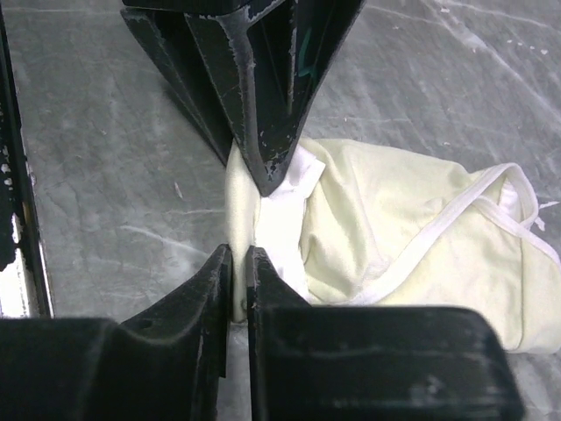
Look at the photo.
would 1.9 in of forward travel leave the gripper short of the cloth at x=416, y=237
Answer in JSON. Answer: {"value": false}
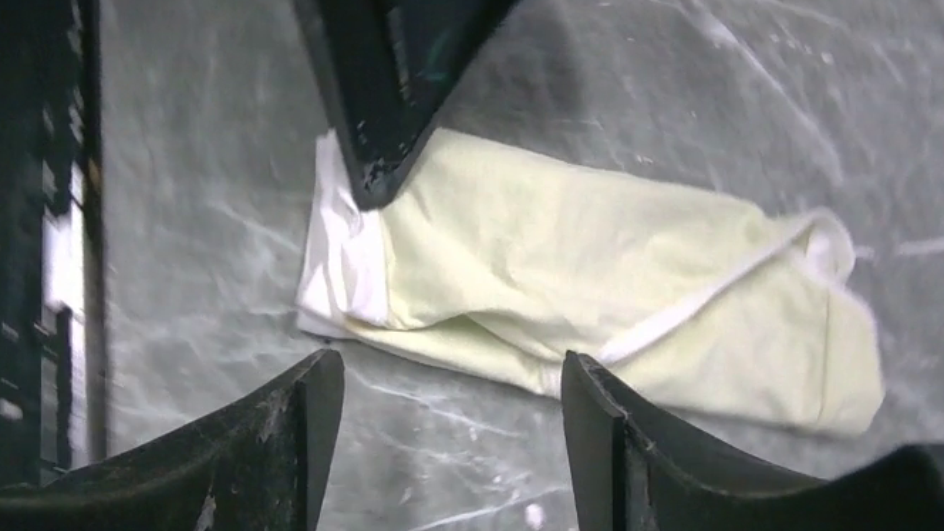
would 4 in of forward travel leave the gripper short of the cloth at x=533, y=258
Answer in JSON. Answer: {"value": false}
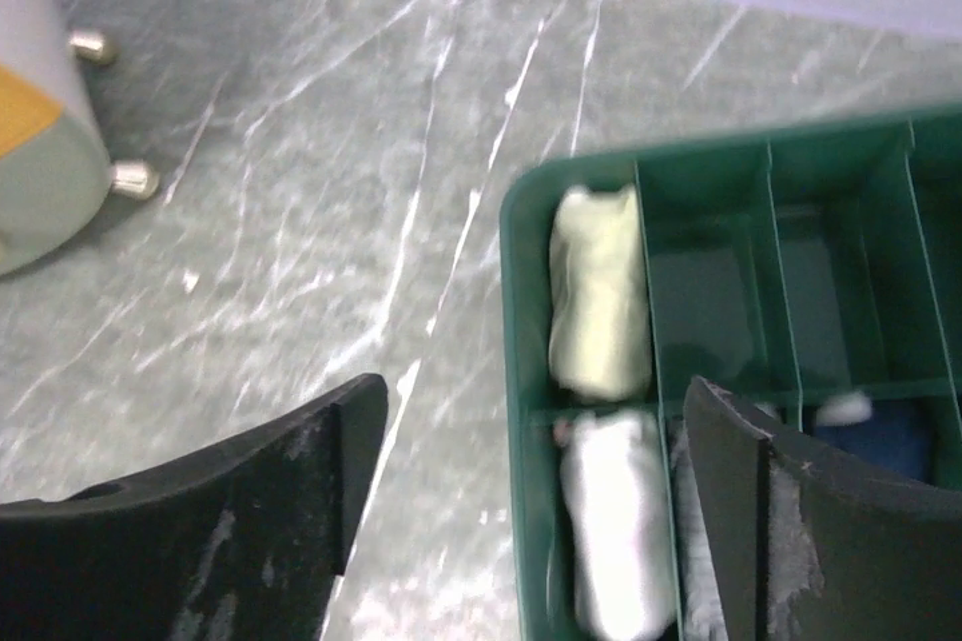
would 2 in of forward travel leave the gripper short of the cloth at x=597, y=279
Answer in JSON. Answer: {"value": true}
